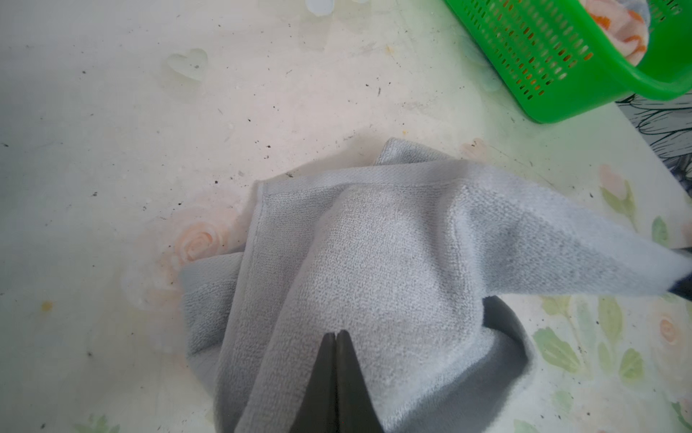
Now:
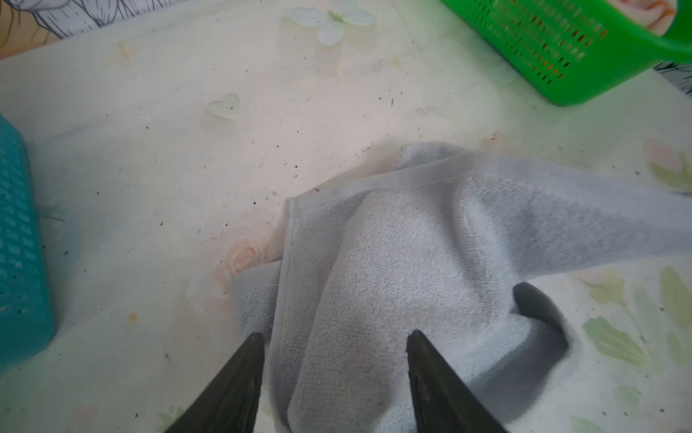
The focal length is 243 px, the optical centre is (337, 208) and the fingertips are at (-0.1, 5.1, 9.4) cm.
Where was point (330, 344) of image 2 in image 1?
[290, 361]
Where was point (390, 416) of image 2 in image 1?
out of view
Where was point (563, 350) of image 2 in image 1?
[522, 365]
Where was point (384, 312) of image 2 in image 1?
[355, 326]
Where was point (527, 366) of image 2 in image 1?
[488, 379]
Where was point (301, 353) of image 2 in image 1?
[256, 364]
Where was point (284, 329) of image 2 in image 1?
[238, 335]
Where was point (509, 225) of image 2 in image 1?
[489, 241]
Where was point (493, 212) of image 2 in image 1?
[478, 226]
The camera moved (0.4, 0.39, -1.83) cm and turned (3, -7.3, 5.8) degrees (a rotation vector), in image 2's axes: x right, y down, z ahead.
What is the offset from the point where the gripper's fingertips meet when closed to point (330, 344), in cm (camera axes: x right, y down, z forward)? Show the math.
In image 1: (290, 361)
Lens distortion: small
Corrected for the turn = (290, 361) rotated by (-3, 7.3, -5.8) degrees = (337, 380)
Parallax in y = 380 - 344 = 36 px
Pixels from centre = 380 - 208 = 172 px
Depth = (focal length × move down - pixels from centre × move ahead) / parallax = (243 × 0.39 - 172 × (-1.83)) / 36 = (94.77 - (-314.76)) / 36 = 409.53 / 36 = 11.4 cm
Right of the camera ≈ -0.3 cm
Down from the camera ≈ 5.9 cm
From the fingertips = (right, down, depth) - fingertips = (-0.3, 5.9, 11.4) - (-0.1, 5.1, 9.4) = (-0.2, 0.8, 2.0) cm
If I closed now, would that point be between the fingertips? maybe
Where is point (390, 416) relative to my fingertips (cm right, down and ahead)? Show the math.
In image 1: out of view, so can't triangulate
Depth by eye ≈ 10.9 cm
Right of the camera ≈ 2.4 cm
Down from the camera ≈ 8.7 cm
From the fingertips = (right, down, depth) - fingertips = (2.4, 8.7, 10.9) - (-0.1, 5.1, 9.4) = (2.5, 3.6, 1.5) cm
If I closed now, would that point be between the fingertips? no
